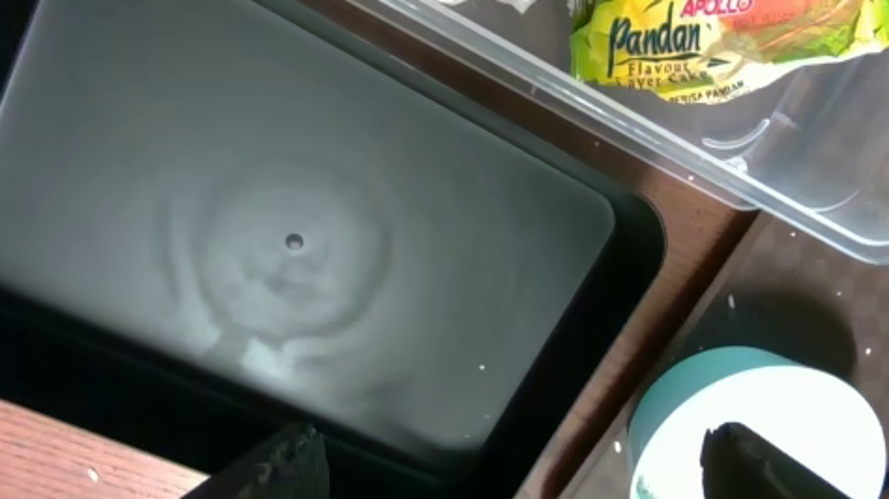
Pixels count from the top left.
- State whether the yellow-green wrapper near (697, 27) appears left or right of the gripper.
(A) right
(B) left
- (A) right
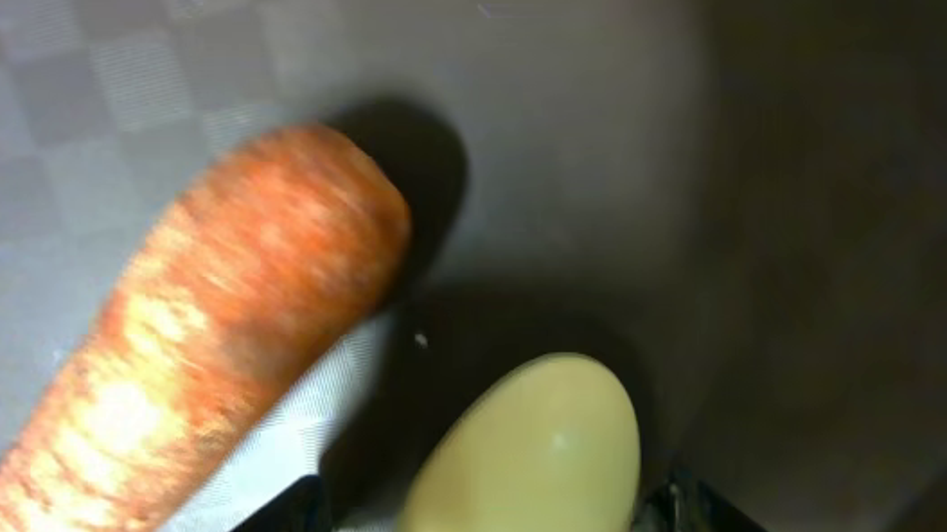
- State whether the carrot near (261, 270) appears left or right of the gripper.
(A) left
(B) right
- (A) left
